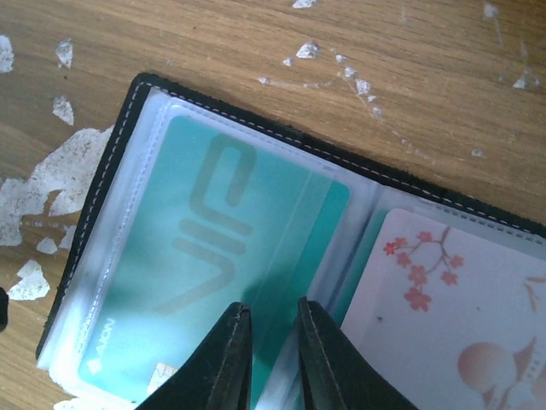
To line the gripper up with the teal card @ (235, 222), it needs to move 1.1 centimeters left.
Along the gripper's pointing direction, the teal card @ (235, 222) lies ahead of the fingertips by 1.0 centimeters.
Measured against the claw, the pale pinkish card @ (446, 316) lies right.
